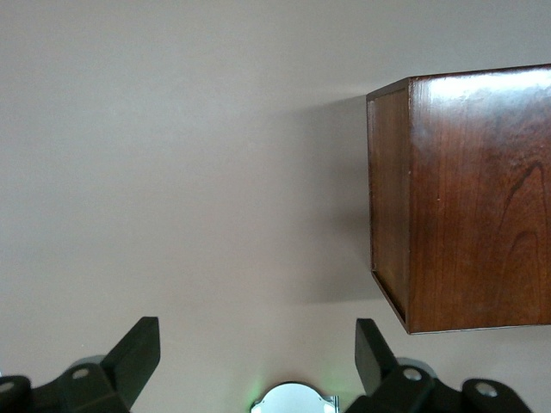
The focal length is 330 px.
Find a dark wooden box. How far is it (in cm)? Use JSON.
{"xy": [460, 141], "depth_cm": 41.1}
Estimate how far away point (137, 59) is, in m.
0.598
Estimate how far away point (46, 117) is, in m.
0.624
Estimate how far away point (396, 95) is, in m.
0.445
